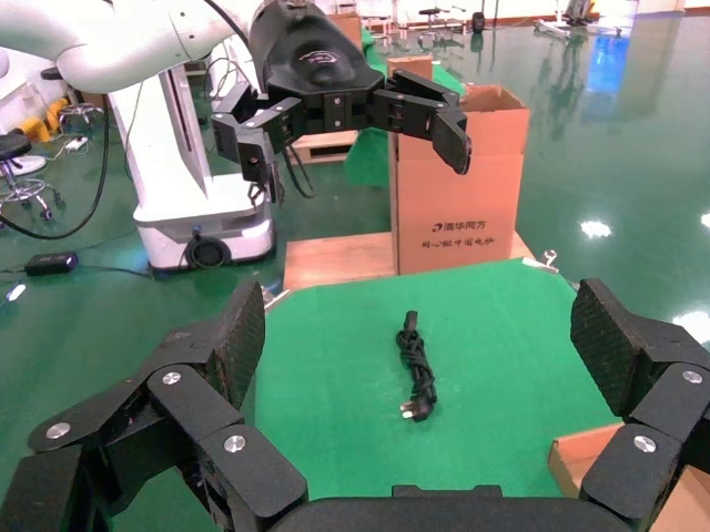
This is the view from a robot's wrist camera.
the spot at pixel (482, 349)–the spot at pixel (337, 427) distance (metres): 0.27
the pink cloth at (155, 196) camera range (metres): Pink cloth not found.
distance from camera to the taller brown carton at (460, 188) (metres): 1.43
